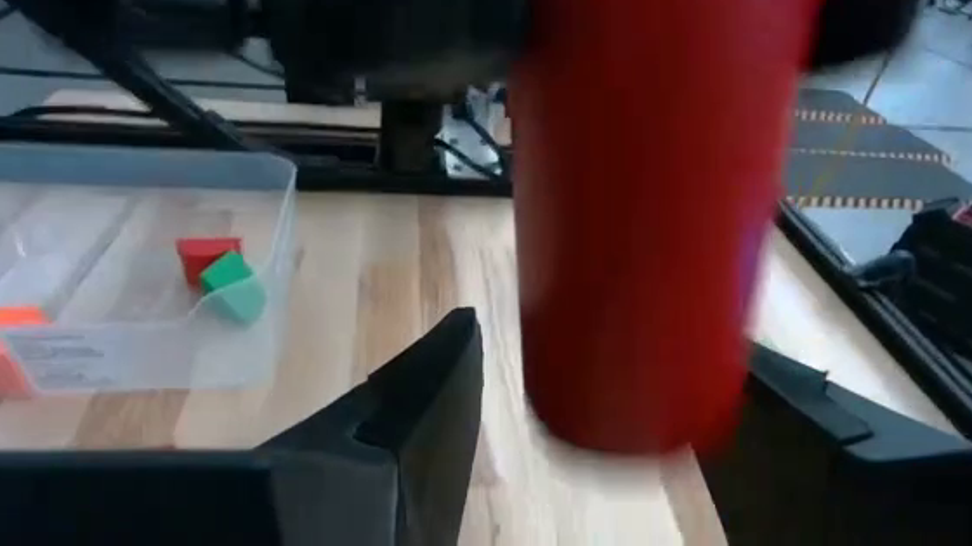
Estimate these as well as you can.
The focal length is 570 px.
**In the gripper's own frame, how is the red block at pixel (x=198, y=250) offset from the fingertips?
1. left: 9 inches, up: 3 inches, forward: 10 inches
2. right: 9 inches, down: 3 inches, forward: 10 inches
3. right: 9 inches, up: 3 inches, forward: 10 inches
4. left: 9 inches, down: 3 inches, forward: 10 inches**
4. left: 9 inches, down: 3 inches, forward: 10 inches

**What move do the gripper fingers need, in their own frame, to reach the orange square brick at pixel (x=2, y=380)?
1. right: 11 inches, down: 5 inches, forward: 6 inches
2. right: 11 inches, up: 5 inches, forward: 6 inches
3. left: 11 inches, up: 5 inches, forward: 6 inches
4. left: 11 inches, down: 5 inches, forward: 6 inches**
4. left: 11 inches, down: 5 inches, forward: 6 inches

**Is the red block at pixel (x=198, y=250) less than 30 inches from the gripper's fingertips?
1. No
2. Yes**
2. Yes

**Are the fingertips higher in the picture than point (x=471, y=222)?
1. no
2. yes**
1. no

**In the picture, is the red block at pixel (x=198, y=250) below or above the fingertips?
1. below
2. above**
2. above

